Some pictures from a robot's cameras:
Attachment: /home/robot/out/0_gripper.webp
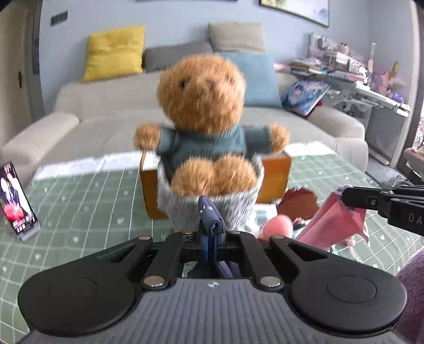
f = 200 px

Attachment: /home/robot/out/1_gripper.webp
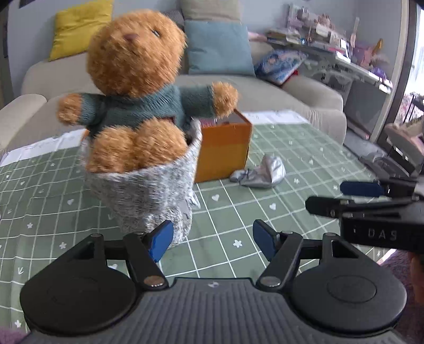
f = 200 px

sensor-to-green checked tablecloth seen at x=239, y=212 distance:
12.9 inches.
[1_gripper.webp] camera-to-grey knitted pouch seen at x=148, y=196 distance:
6.4 inches.
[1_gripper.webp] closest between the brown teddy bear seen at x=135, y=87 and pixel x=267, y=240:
Pixel x=267, y=240.
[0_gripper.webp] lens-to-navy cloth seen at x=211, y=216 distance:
4.5 inches.
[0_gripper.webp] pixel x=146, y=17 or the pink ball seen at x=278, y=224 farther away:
Pixel x=146, y=17.
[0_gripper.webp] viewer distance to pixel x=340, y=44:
49.5 inches.
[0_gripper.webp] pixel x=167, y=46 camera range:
45.3 inches.
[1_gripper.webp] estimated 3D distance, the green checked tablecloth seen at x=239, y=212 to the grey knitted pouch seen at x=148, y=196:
7.8 inches.
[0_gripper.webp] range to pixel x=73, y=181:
18.6 inches.
